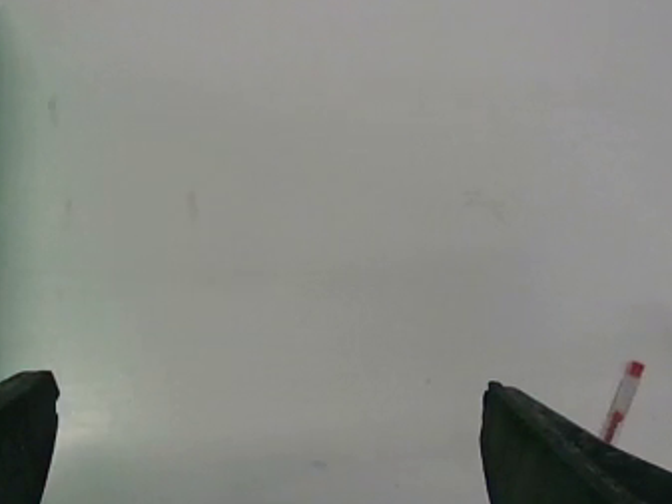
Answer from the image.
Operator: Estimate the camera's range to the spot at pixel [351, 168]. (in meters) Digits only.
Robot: 0.452
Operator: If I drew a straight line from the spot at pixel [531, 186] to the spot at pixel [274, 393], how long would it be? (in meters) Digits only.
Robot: 0.206
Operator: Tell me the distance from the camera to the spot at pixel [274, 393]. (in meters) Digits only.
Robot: 0.404
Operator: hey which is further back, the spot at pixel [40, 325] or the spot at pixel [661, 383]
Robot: spot at pixel [661, 383]
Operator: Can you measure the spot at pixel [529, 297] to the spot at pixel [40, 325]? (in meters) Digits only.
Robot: 0.274
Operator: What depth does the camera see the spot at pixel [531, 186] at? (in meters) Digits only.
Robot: 0.488
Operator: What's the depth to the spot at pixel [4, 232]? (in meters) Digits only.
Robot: 0.382
